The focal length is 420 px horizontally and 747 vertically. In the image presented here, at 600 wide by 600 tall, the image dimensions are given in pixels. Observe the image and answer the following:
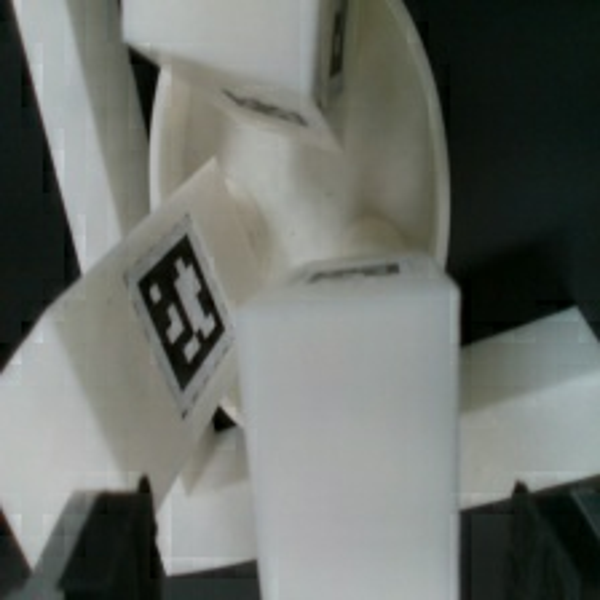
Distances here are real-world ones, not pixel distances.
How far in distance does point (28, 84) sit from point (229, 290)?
0.391 ft

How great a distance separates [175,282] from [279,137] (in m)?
0.057

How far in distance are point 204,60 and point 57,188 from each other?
0.150 metres

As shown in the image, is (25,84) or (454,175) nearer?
(454,175)

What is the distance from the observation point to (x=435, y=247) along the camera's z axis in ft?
0.449

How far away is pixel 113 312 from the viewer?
4.18 inches

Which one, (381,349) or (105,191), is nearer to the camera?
(381,349)

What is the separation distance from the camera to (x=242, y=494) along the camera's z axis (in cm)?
16.6

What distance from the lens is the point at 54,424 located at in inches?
3.89

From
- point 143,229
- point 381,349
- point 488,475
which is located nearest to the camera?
point 381,349

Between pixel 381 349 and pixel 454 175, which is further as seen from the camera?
pixel 454 175

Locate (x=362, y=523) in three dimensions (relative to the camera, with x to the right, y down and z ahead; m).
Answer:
(0.010, 0.022, 0.073)

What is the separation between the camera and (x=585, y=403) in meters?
0.131

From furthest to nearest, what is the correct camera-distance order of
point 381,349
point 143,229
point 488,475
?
point 488,475 > point 143,229 > point 381,349

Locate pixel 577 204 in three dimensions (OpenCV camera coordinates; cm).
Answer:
(9.6, -1.8, 15.0)

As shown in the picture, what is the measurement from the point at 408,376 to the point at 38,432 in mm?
87

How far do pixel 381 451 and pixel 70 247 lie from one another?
0.583 feet

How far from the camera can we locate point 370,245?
6.15 inches

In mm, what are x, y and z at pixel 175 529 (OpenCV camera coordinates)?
(-54, 55, 178)

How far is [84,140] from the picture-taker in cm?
15.5

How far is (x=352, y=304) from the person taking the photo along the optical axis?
66mm

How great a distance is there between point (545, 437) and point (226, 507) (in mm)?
115

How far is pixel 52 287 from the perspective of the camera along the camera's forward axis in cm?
20.4
